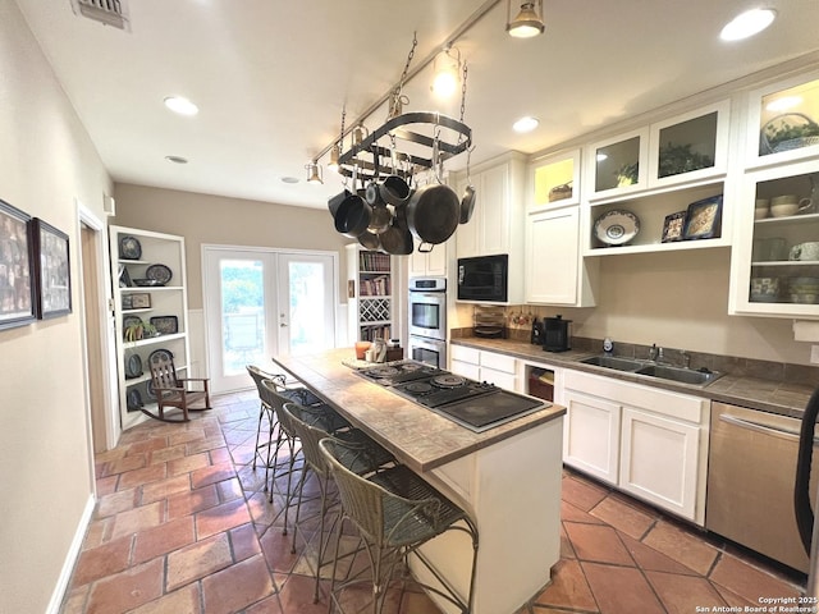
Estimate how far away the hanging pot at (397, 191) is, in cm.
169.1
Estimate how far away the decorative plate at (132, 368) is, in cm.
368.4
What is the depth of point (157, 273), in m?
3.934
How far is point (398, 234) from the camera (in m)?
1.994
